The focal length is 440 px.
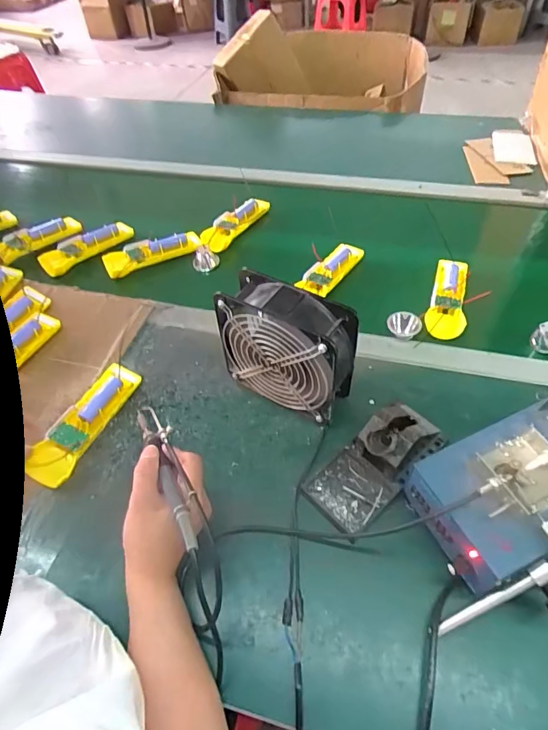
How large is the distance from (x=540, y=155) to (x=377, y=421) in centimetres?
79.6

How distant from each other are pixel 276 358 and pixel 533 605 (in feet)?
1.066

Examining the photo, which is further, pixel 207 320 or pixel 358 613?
pixel 207 320

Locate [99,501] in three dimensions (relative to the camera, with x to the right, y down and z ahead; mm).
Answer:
(-178, 139, 451)

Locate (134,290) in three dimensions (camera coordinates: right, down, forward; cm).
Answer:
(-20.8, -11.1, 66.0)

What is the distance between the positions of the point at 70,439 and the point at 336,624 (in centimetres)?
31.3

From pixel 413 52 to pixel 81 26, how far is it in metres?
1.161

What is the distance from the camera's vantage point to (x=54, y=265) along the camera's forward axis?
627 mm

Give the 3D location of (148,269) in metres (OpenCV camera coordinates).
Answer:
(-0.189, -0.144, 0.669)

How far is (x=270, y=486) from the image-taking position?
46.5 cm

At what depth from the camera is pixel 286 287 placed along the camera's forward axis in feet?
1.472

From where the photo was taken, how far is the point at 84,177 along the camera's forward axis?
0.793 metres

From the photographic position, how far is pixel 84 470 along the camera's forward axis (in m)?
0.468

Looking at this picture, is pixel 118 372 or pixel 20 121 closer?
pixel 118 372

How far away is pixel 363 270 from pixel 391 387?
25.8 cm

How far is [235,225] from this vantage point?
0.714 m

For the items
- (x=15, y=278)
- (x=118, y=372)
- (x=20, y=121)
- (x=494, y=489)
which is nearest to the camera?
(x=494, y=489)

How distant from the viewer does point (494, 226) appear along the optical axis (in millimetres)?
841

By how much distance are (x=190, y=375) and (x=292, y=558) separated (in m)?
0.247

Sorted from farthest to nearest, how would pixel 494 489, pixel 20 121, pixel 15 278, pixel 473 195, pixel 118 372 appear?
pixel 20 121
pixel 473 195
pixel 15 278
pixel 118 372
pixel 494 489

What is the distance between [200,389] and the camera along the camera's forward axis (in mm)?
537

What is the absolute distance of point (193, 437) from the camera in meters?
0.499

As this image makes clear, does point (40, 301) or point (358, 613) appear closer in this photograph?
point (358, 613)
